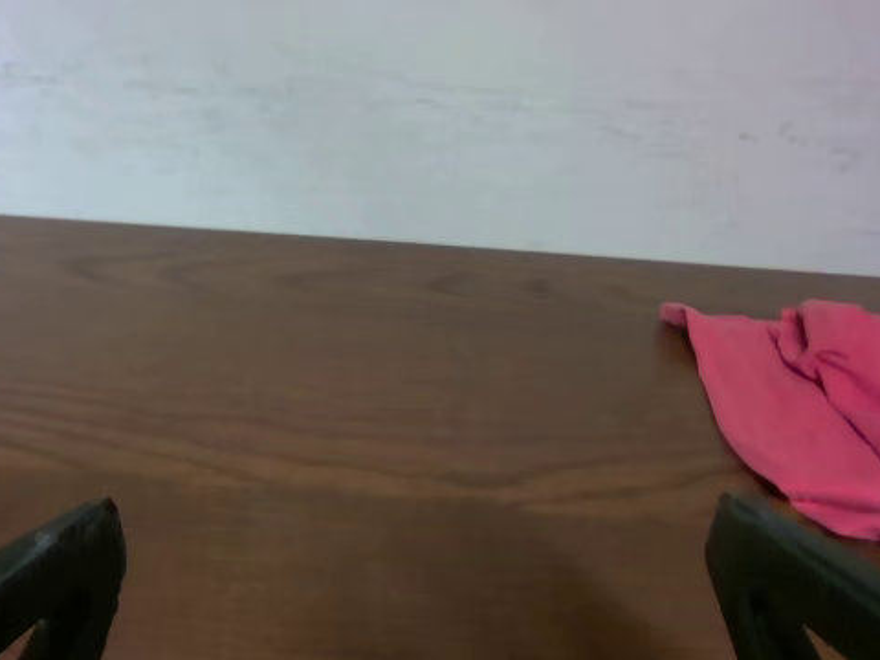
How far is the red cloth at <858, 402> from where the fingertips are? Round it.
Around 44 cm to the red cloth at <858, 402>.
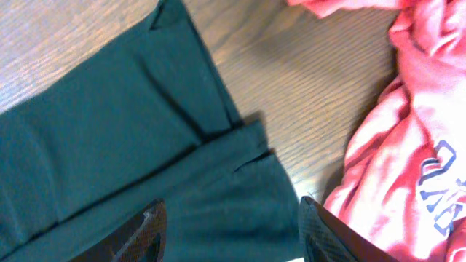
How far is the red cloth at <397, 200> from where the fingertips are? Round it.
Around 19 cm to the red cloth at <397, 200>.
